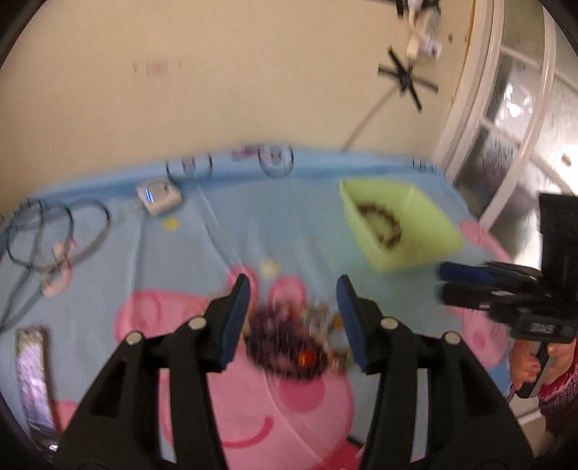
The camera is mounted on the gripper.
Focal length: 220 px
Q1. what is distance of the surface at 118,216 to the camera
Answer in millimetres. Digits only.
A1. 275

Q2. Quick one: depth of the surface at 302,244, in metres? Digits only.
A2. 0.295

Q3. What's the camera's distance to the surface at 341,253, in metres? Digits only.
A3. 0.295

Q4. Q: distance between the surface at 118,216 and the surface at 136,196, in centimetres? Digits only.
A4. 5.2

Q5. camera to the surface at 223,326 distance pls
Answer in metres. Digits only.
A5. 0.077

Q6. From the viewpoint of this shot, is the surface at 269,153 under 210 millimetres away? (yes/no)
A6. no

